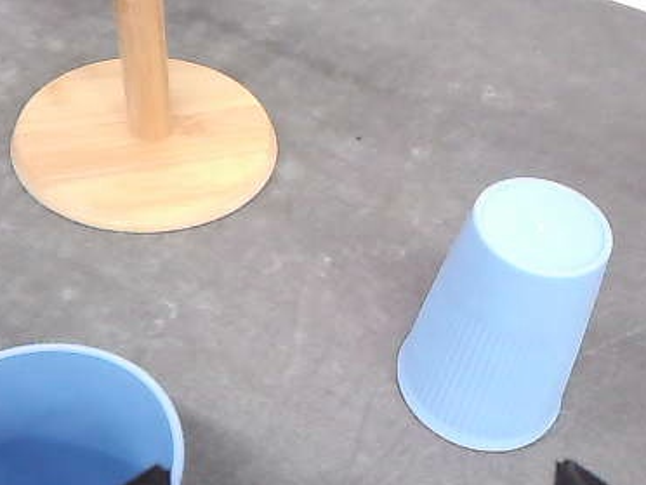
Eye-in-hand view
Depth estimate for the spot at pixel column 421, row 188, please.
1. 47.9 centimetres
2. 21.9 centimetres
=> 1. 47.9 centimetres
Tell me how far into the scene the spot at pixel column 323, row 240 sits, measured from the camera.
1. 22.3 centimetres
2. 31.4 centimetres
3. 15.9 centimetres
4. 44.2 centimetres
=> 4. 44.2 centimetres
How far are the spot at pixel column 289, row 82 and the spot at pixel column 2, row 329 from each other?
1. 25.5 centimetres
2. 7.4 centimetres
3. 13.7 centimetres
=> 1. 25.5 centimetres
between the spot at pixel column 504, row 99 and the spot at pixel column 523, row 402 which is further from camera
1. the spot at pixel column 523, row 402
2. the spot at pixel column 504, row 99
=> 2. the spot at pixel column 504, row 99
